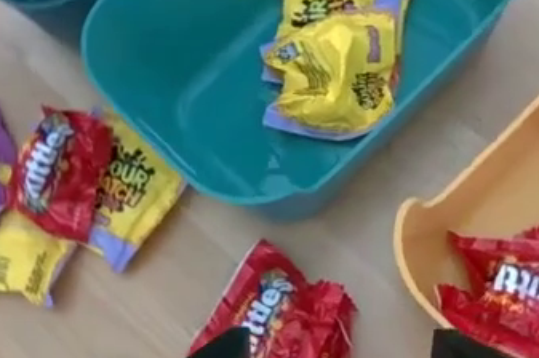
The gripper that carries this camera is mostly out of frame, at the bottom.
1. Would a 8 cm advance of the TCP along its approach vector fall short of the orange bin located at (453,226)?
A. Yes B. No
A. Yes
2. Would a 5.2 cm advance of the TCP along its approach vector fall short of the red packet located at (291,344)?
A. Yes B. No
A. Yes
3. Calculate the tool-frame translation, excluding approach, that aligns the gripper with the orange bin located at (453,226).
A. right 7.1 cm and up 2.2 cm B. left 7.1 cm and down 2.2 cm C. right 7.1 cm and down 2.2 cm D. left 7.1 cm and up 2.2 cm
C. right 7.1 cm and down 2.2 cm
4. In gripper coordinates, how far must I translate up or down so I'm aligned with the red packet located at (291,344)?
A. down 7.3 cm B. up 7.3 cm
A. down 7.3 cm
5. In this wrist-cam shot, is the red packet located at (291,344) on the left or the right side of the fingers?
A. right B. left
B. left
